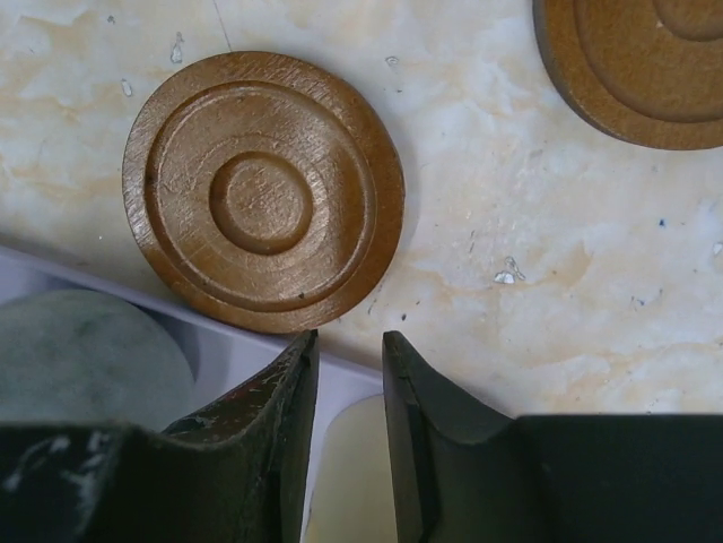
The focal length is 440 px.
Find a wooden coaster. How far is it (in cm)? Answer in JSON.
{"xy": [264, 183], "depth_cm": 17.1}
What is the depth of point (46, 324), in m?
0.146
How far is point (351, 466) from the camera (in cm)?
18.0
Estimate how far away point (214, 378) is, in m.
0.211
